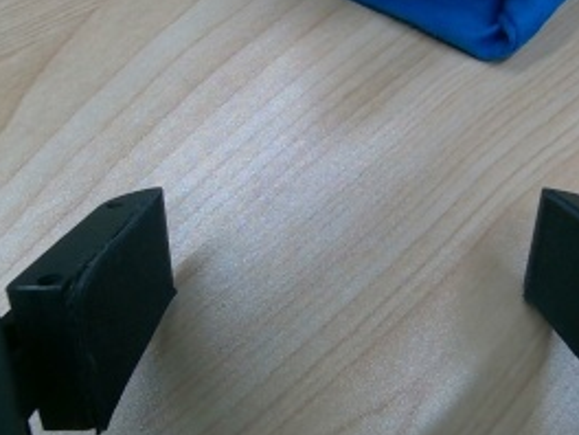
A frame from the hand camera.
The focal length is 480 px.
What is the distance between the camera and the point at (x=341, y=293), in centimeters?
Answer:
10.1 cm.
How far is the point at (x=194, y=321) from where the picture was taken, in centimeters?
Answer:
9.9 cm.
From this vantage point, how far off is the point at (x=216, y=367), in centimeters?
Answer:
9.5 cm.
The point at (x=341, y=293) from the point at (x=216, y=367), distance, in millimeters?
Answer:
29 mm.
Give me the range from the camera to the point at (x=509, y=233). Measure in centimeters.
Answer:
10.5 cm.
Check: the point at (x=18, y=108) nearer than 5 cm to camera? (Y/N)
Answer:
N.
